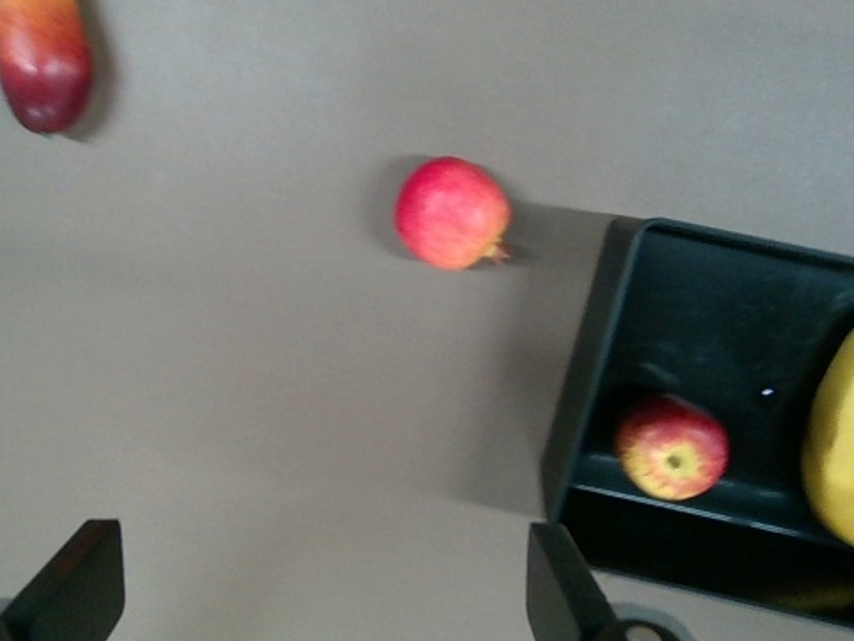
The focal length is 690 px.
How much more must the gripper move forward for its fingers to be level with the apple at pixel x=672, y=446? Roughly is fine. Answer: 31 centimetres
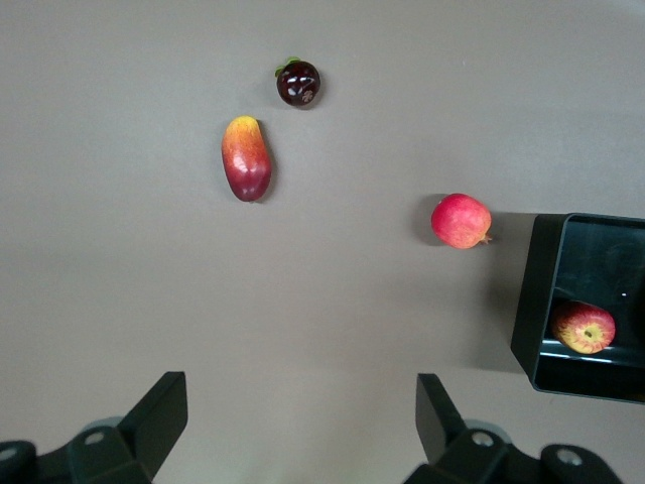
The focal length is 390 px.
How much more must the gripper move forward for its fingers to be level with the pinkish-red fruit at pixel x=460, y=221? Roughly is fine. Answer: 37 centimetres
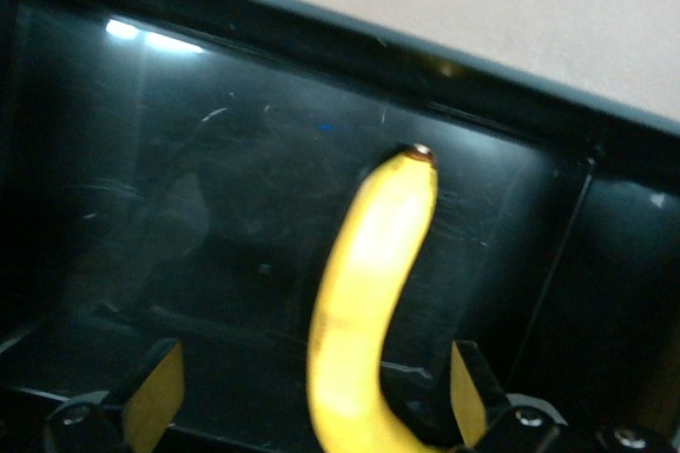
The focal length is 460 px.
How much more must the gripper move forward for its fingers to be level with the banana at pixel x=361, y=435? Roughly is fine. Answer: 5 centimetres
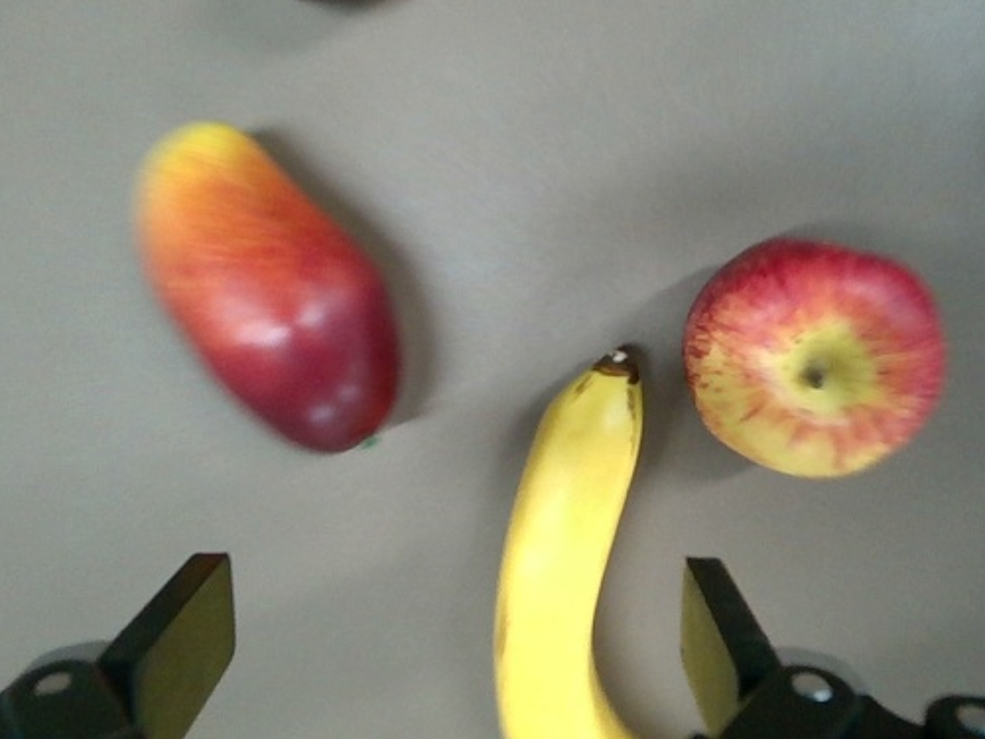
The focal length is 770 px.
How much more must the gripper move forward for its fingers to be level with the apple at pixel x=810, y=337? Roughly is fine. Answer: 5 centimetres
